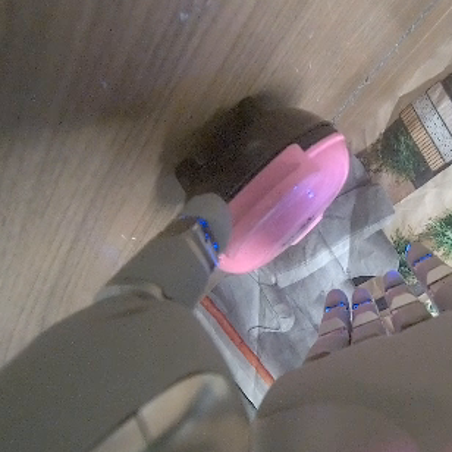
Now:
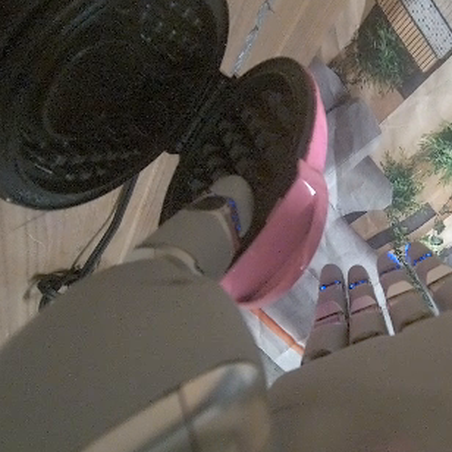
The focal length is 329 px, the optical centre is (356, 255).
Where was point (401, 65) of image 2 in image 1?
[415, 163]
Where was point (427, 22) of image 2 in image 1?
[438, 136]
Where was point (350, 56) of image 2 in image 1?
[374, 151]
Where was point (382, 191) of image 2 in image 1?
[389, 260]
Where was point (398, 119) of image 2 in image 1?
[409, 203]
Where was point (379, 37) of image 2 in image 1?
[399, 141]
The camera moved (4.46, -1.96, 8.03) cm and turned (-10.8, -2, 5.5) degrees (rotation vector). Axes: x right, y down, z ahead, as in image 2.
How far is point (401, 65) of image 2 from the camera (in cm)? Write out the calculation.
Same point in image 1: (415, 163)
Lens distortion: small, but non-square pixels can throw off triangulation
Depth by eye: about 50.8 cm
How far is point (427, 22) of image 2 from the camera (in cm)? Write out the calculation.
Same point in image 1: (438, 136)
Lens distortion: small, but non-square pixels can throw off triangulation
Depth by eye: about 47.3 cm
